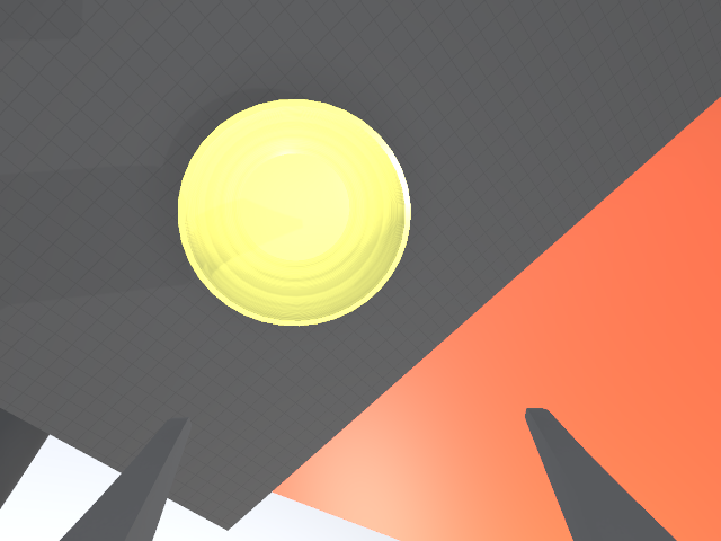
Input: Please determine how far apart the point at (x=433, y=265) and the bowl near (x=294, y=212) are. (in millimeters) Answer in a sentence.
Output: The distance of the point at (x=433, y=265) from the bowl near (x=294, y=212) is about 97 mm.
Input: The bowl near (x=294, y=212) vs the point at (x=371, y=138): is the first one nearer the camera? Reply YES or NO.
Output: NO
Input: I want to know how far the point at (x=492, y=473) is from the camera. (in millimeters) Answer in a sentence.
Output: The point at (x=492, y=473) has a depth from the camera of 363 mm.
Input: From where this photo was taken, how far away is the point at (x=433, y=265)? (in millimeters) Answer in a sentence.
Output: Measured from the camera, the point at (x=433, y=265) is 280 mm away.
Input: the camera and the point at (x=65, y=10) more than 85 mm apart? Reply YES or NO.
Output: YES
